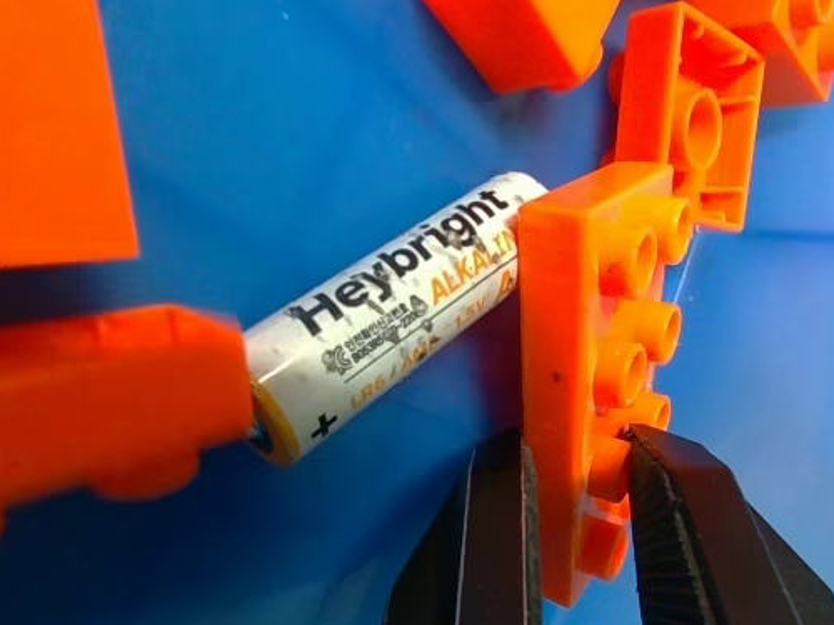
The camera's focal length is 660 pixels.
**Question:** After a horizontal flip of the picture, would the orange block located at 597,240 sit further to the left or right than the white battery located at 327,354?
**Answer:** Left

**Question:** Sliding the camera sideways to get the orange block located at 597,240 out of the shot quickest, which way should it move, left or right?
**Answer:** Left

